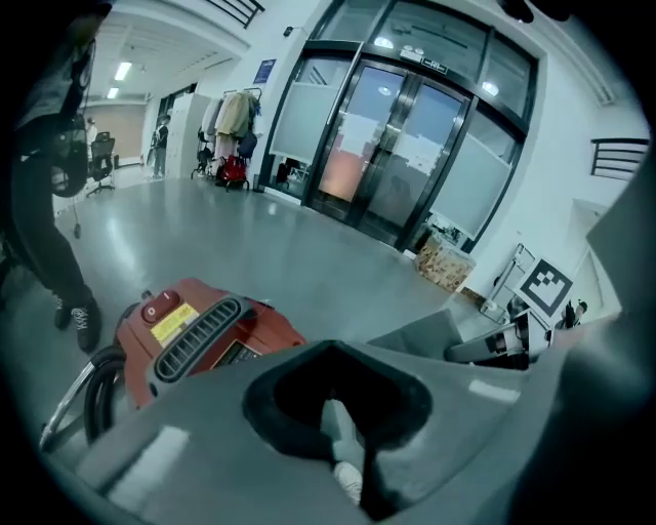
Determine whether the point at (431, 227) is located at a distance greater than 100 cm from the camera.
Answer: Yes
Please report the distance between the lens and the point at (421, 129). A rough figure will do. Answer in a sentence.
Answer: Seen from the camera, the point at (421, 129) lies at a depth of 140 cm.
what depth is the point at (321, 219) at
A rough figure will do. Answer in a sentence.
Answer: The point at (321, 219) appears at a camera distance of 202 cm.
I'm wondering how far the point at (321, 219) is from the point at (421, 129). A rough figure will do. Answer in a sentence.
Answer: As the crow flies, the point at (421, 129) to the point at (321, 219) is 177 cm.
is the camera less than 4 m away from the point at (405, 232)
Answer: Yes
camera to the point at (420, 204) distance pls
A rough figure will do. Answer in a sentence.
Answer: Along the camera's viewing axis, the point at (420, 204) is 180 cm out.
